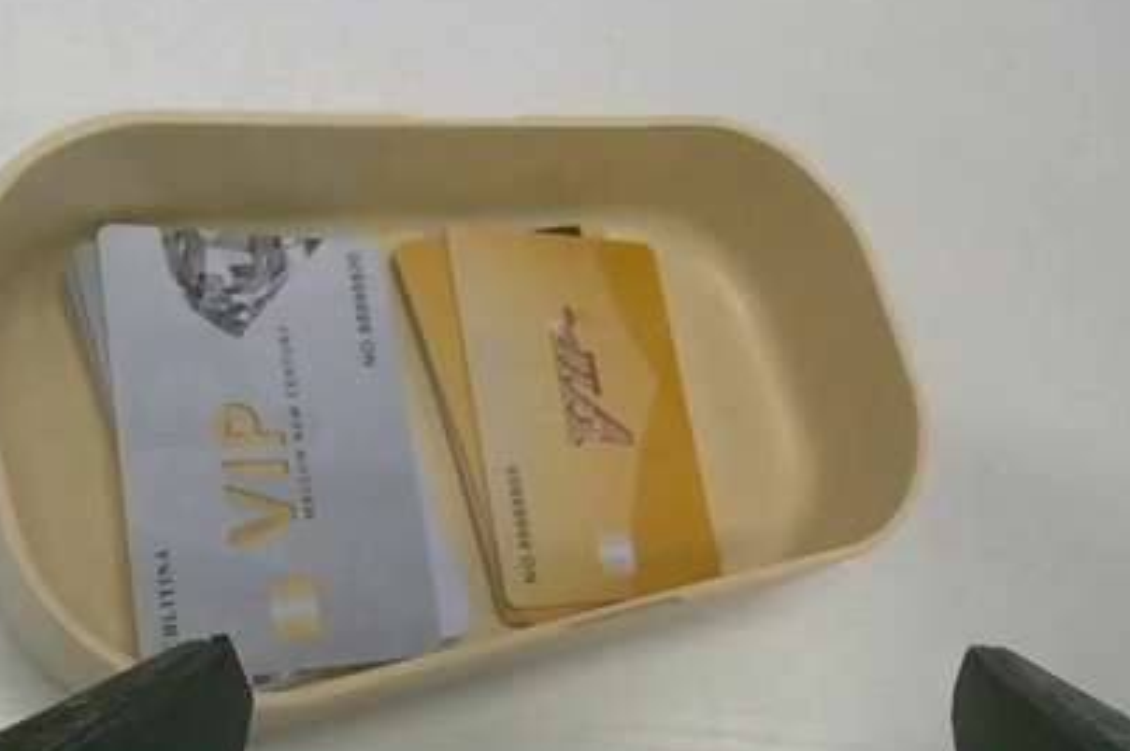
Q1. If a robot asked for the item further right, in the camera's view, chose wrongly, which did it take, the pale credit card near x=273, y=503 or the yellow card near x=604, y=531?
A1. the pale credit card

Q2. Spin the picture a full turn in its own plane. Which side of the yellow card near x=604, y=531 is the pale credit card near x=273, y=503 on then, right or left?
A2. left

